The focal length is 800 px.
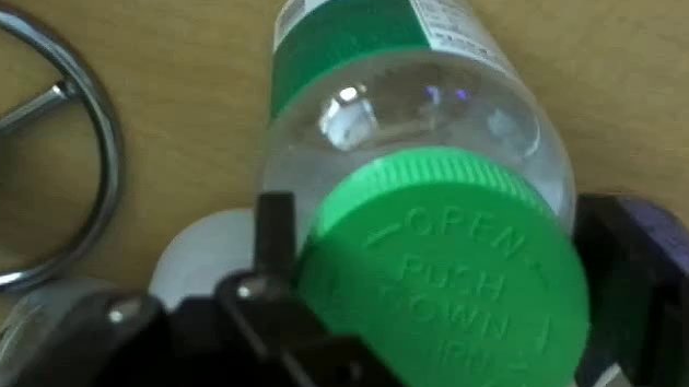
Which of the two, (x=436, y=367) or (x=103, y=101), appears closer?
(x=436, y=367)

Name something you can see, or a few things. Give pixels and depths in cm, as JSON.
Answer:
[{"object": "bottle", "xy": [405, 82], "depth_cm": 17.8}, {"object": "green lid", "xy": [443, 289], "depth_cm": 15.0}]

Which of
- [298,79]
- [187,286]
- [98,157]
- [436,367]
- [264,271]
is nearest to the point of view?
[264,271]

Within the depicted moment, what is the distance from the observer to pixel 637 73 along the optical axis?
12.56 inches

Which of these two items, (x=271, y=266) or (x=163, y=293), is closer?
(x=271, y=266)

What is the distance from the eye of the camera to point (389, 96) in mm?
177

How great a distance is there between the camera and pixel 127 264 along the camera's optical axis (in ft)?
1.114

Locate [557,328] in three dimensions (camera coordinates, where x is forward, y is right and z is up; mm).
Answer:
(154, 39, -25)

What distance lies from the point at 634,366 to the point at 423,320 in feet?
0.119

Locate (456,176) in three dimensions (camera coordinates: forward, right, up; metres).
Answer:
(0.146, 0.020, 0.003)

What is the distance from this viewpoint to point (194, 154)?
0.319m

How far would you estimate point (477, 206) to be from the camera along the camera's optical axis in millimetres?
146

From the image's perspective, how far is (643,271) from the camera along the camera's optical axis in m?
0.138

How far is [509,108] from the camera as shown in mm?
178

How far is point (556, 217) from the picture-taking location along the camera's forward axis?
15.5 cm

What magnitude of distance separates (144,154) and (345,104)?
160 millimetres

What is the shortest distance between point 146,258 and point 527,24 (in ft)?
0.598

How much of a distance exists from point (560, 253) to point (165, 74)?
0.194 m
